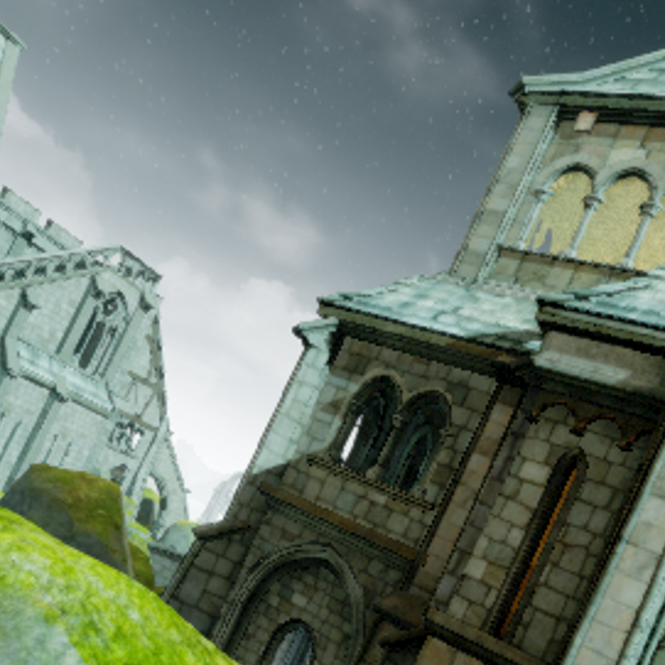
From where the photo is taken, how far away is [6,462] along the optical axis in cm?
3604

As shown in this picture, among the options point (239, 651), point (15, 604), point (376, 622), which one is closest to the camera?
point (15, 604)

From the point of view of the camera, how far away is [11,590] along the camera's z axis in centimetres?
189

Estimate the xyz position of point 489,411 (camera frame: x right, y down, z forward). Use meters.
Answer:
(2.47, 1.34, 12.65)

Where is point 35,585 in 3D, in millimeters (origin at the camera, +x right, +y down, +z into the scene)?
(-780, 667, 1931)

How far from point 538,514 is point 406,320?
200 inches

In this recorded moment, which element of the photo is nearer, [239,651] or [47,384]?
[239,651]

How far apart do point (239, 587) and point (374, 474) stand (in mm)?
3205

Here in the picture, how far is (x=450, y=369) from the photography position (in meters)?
13.6

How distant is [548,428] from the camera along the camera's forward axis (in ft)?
33.3

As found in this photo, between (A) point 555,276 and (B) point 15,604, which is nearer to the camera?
(B) point 15,604

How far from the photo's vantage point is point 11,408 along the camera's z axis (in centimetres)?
3575

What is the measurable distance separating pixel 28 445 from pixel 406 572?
29.0 meters

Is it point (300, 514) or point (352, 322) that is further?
point (352, 322)

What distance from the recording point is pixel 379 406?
16.5m

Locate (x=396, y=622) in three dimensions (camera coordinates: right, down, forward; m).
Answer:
(0.96, 4.41, 11.39)

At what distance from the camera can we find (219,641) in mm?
13309

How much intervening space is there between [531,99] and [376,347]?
232 inches

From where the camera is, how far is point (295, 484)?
13933 millimetres

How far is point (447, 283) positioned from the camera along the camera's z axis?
49.9 ft

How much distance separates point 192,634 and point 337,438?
11683mm

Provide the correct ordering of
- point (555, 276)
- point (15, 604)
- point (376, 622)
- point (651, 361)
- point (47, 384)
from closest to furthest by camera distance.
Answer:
1. point (15, 604)
2. point (651, 361)
3. point (376, 622)
4. point (555, 276)
5. point (47, 384)

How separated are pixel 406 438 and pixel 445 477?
14.8 feet
